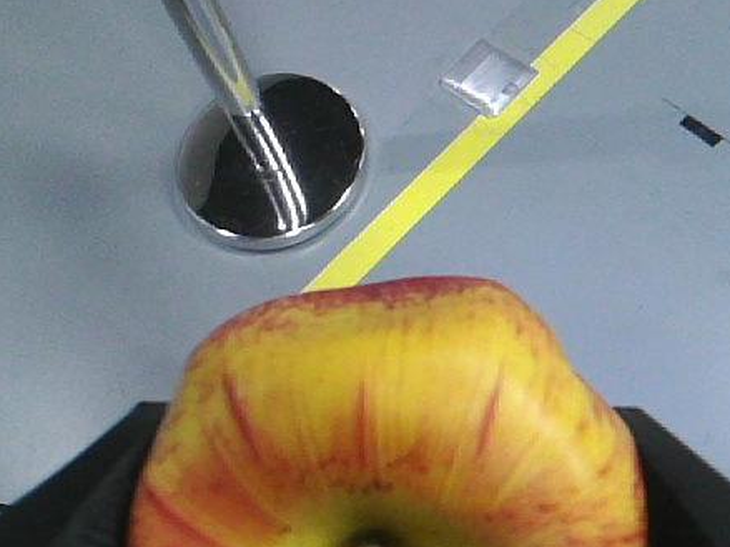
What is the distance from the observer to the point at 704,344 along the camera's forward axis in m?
1.120

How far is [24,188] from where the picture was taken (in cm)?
143.1

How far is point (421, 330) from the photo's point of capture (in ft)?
0.314

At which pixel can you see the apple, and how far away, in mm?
(388, 494), 94 mm

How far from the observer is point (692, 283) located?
3.796ft

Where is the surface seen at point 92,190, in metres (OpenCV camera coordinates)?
(-0.459, -0.141, 1.407)

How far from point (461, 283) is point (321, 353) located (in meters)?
0.022

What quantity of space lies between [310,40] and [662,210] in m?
0.679

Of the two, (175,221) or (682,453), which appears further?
(175,221)

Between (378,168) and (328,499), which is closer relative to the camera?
(328,499)

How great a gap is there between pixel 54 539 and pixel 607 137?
1.284m

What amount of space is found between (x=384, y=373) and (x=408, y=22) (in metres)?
1.424

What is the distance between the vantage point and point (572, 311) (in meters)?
1.171

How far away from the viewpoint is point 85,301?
4.325ft

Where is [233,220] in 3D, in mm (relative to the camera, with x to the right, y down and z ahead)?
(-204, -84, 1290)

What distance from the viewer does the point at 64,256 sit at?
136.0 cm

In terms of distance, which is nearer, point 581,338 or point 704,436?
point 704,436

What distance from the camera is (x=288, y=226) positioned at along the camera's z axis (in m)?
1.267
